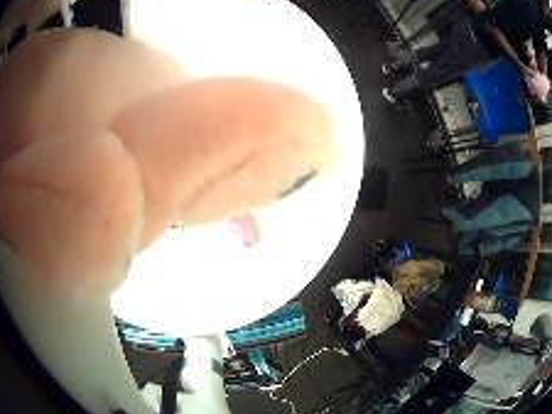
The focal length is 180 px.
What's the depth to the spot at (361,302)? A rough figure will do.
Measured from the camera, the spot at (361,302) is 108 centimetres away.
Does the spot at (440,96) or the spot at (273,231) sit farther from the camera?
Checking the spot at (440,96) against the spot at (273,231), the farther from the camera turns out to be the spot at (440,96).
Which one's further back, the spot at (423,214) or the spot at (246,292)?
Of the spot at (423,214) and the spot at (246,292), the one with the larger depth is the spot at (423,214).
Which is further into the scene, the spot at (310,260) or the spot at (401,304)?
Of the spot at (310,260) and the spot at (401,304), the camera is farther from the spot at (401,304).
Between the spot at (361,302) and the spot at (440,96), how far is it? A rough figure will do.
The distance of the spot at (440,96) from the spot at (361,302) is about 243 centimetres.
